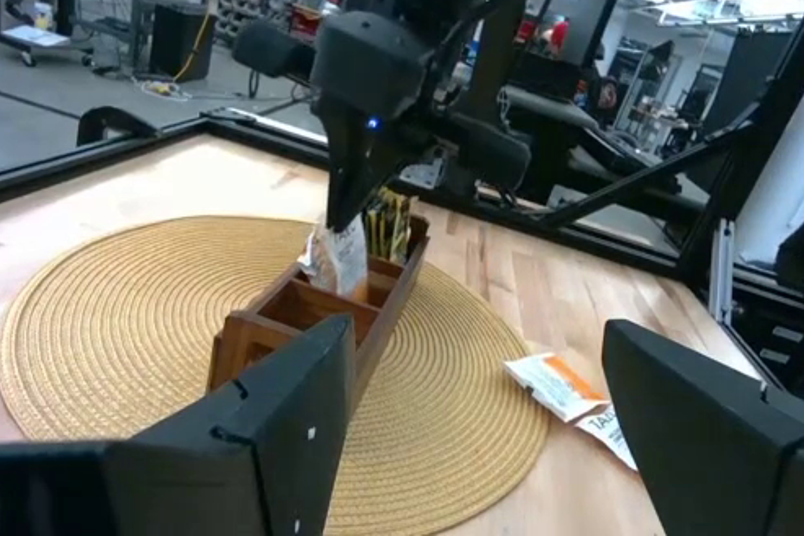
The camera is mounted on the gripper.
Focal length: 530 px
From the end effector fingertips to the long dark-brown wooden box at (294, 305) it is 0.270 meters.
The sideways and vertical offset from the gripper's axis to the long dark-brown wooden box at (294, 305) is 0.108 meters to the left and 0.103 meters down.
